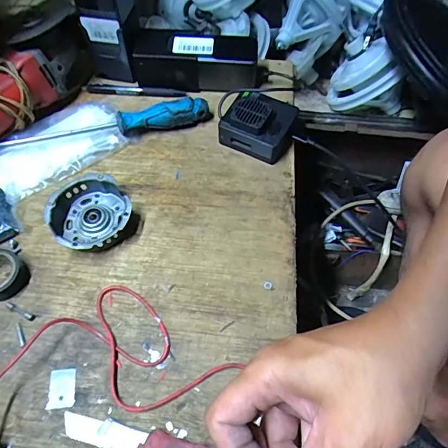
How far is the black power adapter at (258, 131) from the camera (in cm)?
49.4
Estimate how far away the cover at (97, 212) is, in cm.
43.7
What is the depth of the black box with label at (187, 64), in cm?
53.6
